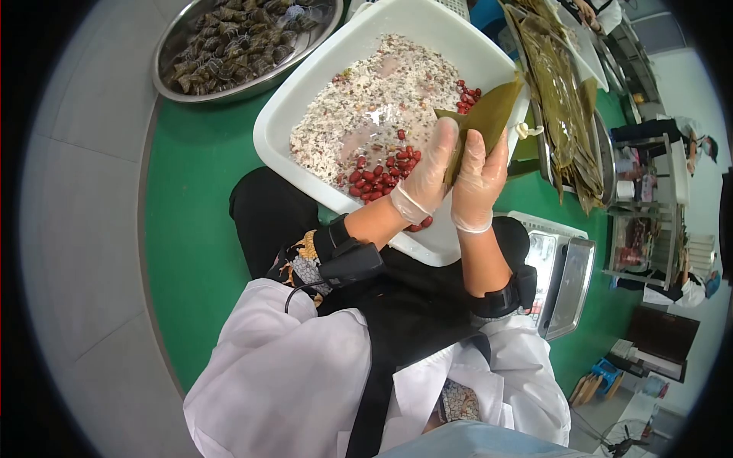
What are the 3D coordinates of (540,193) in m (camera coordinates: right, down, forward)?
(0.863, -0.179, 1.048)

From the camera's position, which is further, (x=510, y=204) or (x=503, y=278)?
(x=510, y=204)

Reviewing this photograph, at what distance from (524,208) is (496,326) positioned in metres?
1.023

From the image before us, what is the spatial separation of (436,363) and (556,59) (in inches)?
34.85

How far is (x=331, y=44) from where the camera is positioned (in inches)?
11.83

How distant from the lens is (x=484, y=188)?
0.765ft

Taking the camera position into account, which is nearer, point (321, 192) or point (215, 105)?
point (321, 192)

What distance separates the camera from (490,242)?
286mm

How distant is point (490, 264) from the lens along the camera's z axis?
0.290 meters

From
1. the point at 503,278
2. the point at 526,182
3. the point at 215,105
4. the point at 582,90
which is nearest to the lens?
the point at 503,278

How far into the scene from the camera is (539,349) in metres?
0.234

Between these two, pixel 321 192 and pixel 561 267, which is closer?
pixel 321 192

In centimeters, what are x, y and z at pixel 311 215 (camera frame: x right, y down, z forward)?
(-10.3, -1.6, 34.2)

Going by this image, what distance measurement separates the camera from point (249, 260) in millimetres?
344

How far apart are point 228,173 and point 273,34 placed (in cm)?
59.4

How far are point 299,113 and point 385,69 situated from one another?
0.264m

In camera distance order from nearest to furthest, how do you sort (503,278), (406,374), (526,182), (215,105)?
(406,374) < (503,278) < (215,105) < (526,182)

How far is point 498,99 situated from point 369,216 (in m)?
0.190

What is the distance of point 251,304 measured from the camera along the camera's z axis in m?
0.217

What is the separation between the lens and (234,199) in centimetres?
31.5

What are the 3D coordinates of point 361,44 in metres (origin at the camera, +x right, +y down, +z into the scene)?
(-0.041, -0.393, 0.393)

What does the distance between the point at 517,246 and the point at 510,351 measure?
1.039ft

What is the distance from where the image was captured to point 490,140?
8.67 inches
